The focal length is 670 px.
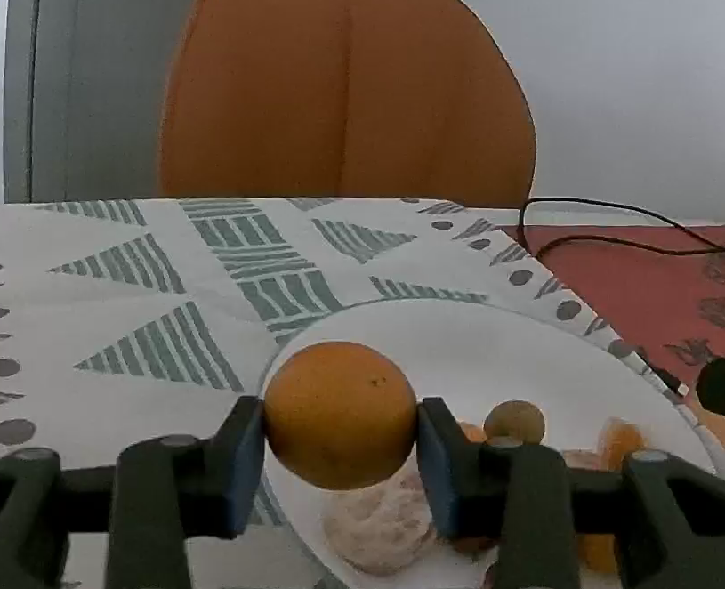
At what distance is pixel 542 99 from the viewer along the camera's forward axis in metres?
1.100

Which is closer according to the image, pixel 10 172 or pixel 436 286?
pixel 436 286

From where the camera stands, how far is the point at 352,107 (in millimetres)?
750

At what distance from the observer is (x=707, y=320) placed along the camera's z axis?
48.4cm

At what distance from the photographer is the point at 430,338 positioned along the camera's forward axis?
32.1 centimetres

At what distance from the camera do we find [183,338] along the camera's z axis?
31.7 cm

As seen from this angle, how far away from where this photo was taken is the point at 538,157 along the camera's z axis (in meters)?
1.126

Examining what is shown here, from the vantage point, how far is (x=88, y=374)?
27.9 cm

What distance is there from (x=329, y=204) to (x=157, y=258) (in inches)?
6.31

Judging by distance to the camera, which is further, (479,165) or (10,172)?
(10,172)

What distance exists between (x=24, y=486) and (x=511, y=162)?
0.759m

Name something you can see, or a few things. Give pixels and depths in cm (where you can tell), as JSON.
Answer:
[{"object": "white plate", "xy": [492, 337], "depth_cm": 33.0}, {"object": "small brown round fruit", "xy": [514, 422]}, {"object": "orange chair", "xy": [345, 89], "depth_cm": 74.0}]

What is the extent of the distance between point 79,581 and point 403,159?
652 mm

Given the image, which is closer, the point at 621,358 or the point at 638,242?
the point at 621,358

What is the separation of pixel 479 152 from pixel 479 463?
27.99 inches

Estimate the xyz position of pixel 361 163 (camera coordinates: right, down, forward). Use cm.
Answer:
(-0.1, -15.3, 76.7)

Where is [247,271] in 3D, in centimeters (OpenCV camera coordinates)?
(-6.6, -1.3, 37.9)

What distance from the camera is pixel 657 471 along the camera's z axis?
0.303ft
